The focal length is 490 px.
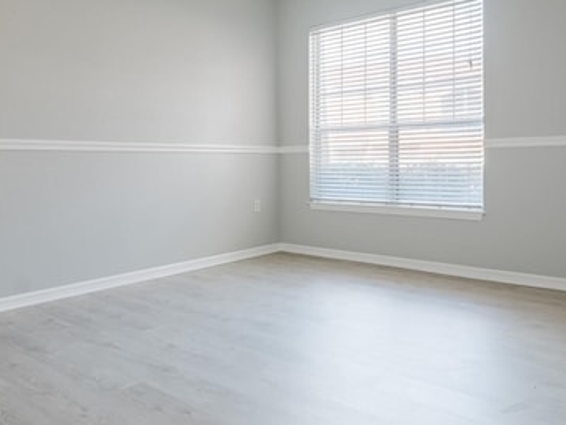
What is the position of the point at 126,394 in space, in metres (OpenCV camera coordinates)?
(-0.59, 0.69, 1.99)

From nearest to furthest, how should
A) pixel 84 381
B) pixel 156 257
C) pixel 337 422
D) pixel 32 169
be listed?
pixel 337 422
pixel 84 381
pixel 32 169
pixel 156 257

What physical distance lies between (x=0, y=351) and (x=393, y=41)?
3.48 m

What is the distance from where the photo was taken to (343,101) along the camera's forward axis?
14.6ft

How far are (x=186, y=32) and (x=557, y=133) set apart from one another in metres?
2.96

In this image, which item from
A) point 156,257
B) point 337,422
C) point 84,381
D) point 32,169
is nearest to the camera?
point 337,422

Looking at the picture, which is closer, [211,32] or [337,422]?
[337,422]

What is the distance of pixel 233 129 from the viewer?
14.8 feet

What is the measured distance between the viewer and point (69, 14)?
3.33 meters

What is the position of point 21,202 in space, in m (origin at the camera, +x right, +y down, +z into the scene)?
(-1.65, -0.08, 3.21)

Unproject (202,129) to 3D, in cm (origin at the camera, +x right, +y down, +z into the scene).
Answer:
(-69, -72, 424)

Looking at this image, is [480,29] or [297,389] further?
[480,29]

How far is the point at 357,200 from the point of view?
442cm

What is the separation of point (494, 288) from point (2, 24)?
3620 mm

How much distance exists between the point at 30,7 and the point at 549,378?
354cm

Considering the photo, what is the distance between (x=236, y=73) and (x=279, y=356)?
116 inches

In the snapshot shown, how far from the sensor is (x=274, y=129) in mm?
4922

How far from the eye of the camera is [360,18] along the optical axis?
165 inches

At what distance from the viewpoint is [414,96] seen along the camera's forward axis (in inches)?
156

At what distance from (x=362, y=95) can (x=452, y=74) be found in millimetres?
862

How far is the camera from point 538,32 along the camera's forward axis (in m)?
3.22

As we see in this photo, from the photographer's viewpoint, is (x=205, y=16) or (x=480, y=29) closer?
(x=480, y=29)

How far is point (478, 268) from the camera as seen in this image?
12.0 feet
